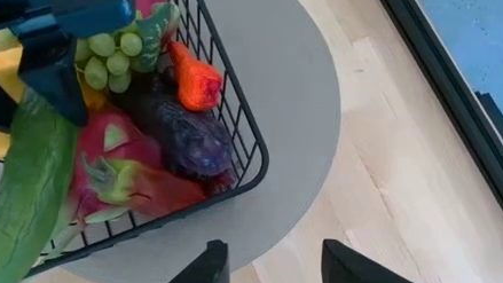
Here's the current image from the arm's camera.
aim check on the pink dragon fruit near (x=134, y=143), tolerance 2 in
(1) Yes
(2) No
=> (2) No
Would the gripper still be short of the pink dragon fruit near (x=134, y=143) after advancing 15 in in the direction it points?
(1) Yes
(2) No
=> (2) No
